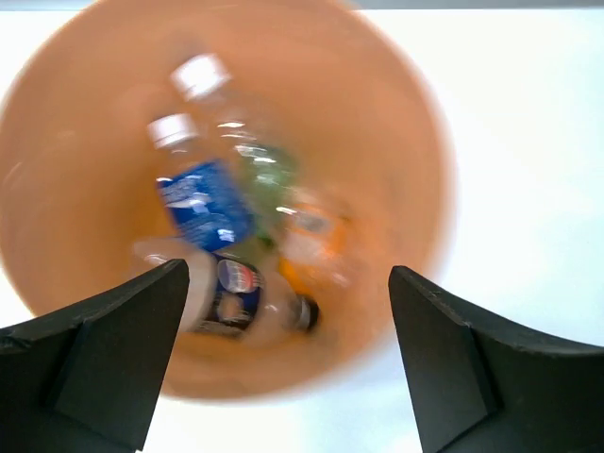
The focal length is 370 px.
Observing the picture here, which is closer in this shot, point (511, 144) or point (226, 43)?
point (226, 43)

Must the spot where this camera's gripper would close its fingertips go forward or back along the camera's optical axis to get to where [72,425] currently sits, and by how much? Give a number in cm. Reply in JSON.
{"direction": "back", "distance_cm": 7.2}

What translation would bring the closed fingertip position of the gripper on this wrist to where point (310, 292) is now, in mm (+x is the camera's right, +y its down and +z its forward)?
(13, 41, 196)

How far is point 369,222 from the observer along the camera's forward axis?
0.316 meters

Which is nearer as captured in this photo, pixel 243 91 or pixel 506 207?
pixel 243 91

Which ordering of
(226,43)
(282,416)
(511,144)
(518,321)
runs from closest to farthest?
(226,43), (282,416), (518,321), (511,144)

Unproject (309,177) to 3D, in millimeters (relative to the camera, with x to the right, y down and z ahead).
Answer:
(7, -50, 354)

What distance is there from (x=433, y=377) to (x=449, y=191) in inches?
5.06

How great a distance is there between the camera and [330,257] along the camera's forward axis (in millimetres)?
353

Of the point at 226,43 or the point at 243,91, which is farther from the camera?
the point at 243,91

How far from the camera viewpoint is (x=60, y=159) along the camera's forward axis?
0.691 feet

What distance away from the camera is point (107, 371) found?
9.0 centimetres

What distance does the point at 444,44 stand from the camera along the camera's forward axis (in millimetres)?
514

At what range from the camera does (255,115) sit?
30.6 centimetres

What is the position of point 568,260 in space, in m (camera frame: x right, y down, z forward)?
(0.330, 0.037, 0.454)

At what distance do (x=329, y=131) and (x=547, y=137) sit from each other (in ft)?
1.206

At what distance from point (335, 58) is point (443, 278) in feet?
0.958

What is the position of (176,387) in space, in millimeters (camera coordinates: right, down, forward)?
(-58, 72, 169)

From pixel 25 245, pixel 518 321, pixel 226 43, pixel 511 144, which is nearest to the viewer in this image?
pixel 25 245

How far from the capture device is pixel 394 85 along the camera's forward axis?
0.739 ft

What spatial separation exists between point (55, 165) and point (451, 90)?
1.549 feet

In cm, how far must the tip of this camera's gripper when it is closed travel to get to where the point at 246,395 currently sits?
6.6

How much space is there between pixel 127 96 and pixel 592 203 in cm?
54.6

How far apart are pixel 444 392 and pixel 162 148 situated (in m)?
0.268

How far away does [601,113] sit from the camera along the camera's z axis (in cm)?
51.0

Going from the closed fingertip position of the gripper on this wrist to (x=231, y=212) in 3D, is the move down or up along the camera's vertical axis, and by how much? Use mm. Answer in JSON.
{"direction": "up", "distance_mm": 30}

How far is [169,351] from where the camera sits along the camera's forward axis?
0.131 metres
